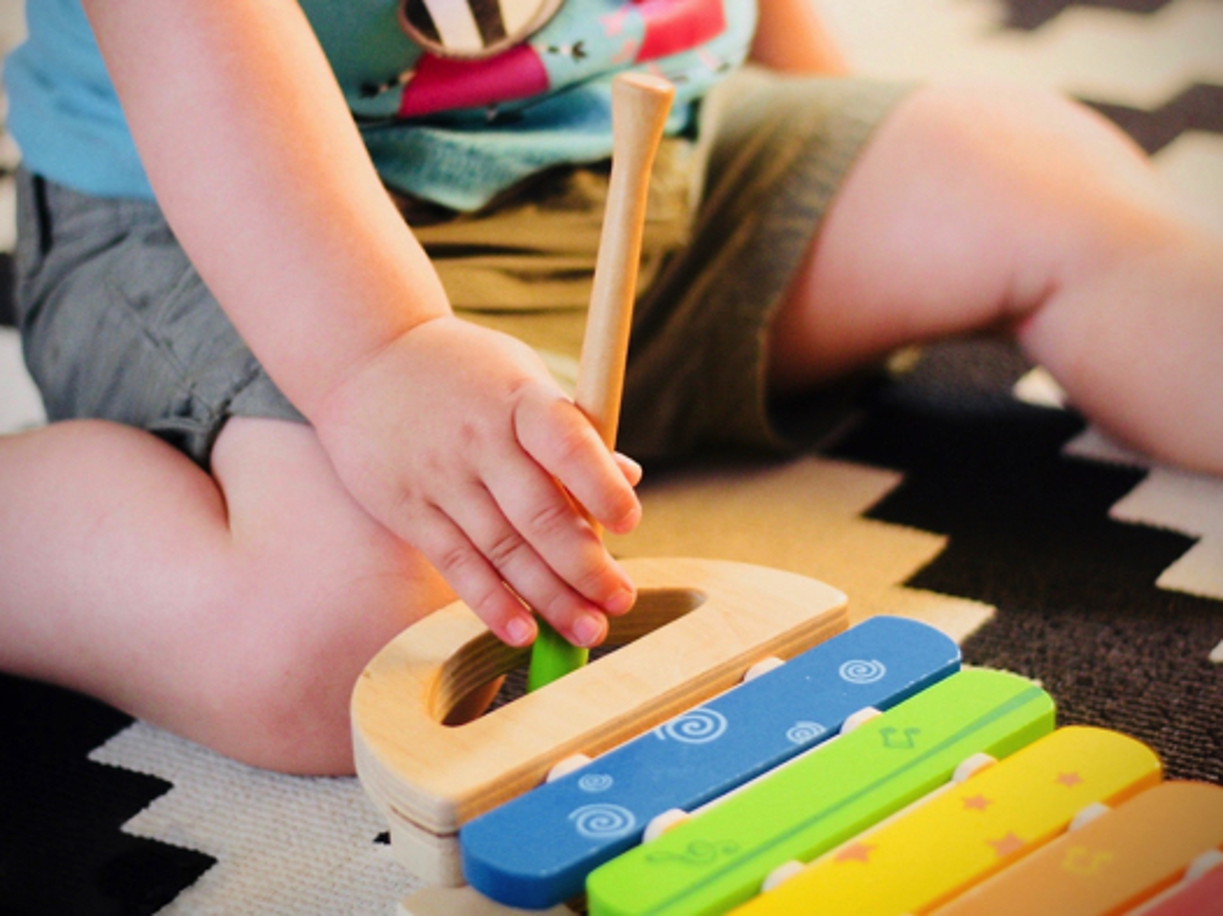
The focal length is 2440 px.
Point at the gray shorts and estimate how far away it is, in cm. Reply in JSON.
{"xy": [498, 280], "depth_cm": 73.6}
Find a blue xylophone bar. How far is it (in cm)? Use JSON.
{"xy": [694, 761], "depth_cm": 53.0}
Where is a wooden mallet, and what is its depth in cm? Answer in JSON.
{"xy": [610, 301], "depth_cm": 56.7}
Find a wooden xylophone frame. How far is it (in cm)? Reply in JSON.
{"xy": [566, 712], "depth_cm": 55.0}
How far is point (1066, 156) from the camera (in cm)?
79.3
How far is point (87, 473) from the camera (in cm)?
68.1
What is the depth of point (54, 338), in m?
0.750
